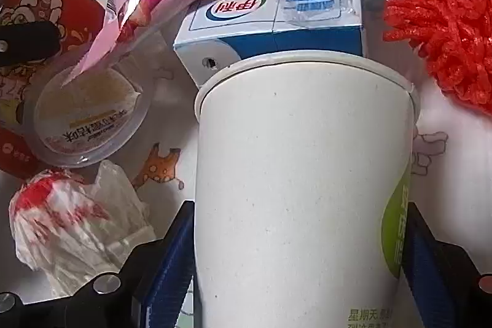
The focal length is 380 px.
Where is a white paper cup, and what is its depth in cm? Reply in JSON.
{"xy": [303, 152], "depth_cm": 9.0}
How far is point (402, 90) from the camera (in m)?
0.10
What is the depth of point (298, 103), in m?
0.09
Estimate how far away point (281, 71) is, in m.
0.10
